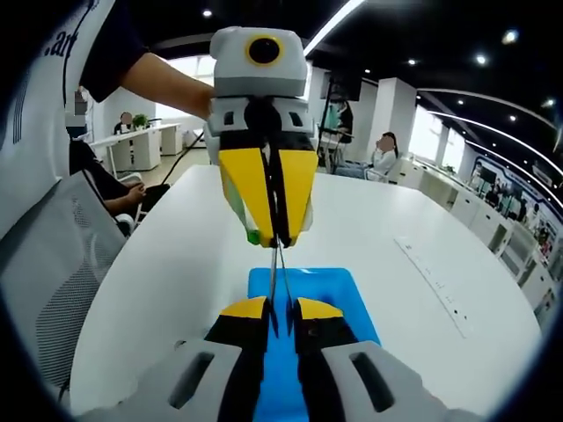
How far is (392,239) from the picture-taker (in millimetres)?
388

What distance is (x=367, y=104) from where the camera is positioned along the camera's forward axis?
3.558 m

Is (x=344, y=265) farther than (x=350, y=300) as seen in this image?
Yes

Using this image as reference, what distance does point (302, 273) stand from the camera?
20.9 cm

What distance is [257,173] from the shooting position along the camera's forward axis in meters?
0.096

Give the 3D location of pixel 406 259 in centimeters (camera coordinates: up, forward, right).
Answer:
(-9.7, 32.7, 26.5)

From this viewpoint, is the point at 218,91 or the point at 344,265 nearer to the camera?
the point at 218,91

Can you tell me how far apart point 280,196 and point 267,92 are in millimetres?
101

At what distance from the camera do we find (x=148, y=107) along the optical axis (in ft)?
9.922

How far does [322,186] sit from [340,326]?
58.4 centimetres

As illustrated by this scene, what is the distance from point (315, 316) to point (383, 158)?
2237 mm

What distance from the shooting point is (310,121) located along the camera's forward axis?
0.125m

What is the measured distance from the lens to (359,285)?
0.858 feet

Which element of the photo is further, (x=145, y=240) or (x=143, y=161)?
(x=143, y=161)

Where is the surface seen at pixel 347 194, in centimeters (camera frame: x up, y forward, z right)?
(6.8, 59.6, 21.6)

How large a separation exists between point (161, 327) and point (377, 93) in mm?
4815

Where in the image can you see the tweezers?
[274, 280]

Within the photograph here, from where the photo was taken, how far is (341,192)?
23.64 inches
